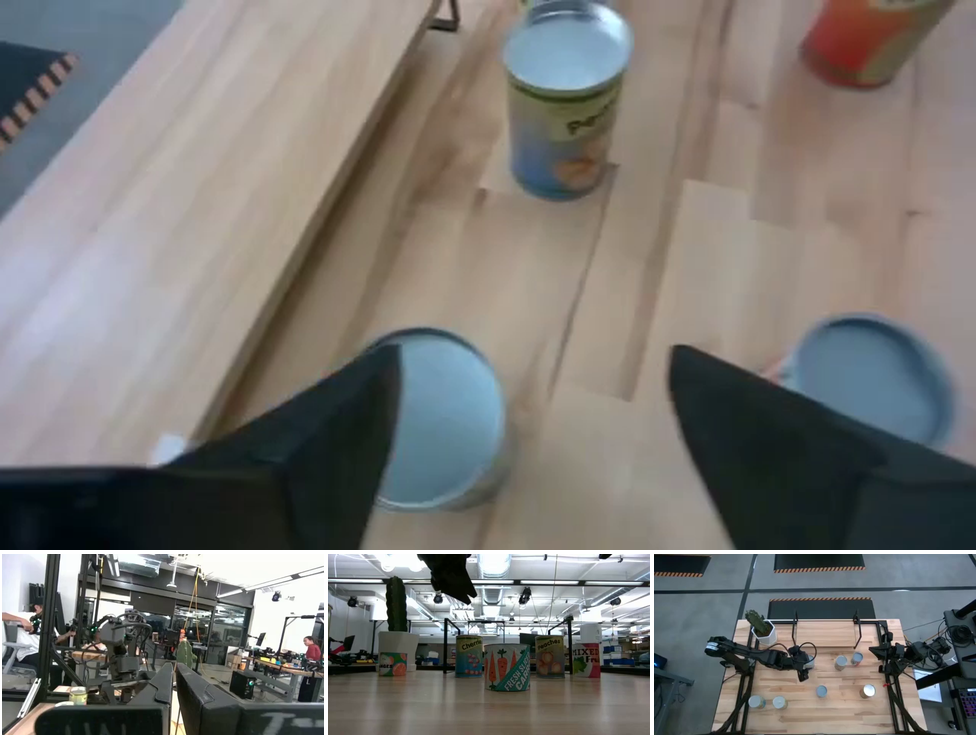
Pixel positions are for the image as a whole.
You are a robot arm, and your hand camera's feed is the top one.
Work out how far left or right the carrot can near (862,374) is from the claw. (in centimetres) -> The arm's lateral step to align the jaws with the carrot can near (862,374) is 16.0cm to the right.
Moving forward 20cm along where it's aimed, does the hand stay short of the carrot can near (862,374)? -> no
